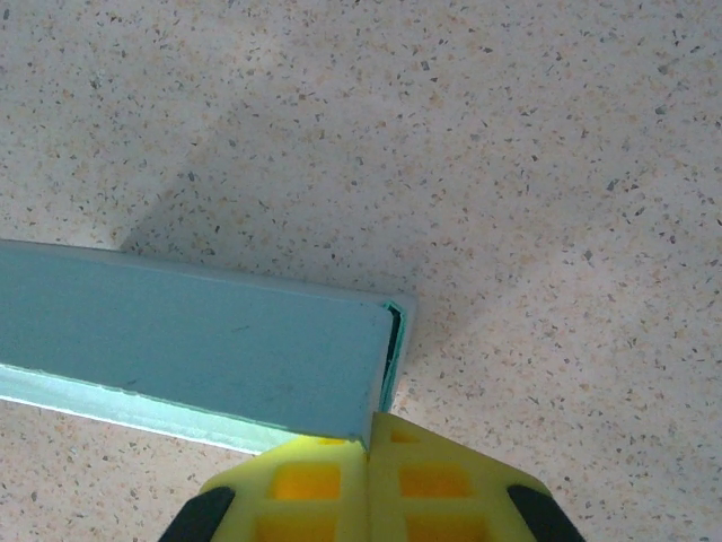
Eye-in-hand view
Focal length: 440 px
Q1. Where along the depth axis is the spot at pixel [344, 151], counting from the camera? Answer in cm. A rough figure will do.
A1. 21 centimeters

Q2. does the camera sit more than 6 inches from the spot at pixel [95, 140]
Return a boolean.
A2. true

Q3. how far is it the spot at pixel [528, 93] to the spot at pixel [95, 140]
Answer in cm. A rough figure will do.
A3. 21 centimeters

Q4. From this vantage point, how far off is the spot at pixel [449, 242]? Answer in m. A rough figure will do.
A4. 0.20 meters

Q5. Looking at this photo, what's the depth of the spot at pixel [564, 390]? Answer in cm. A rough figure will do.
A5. 20 centimeters

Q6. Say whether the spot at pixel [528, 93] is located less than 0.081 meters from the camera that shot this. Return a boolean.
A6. false

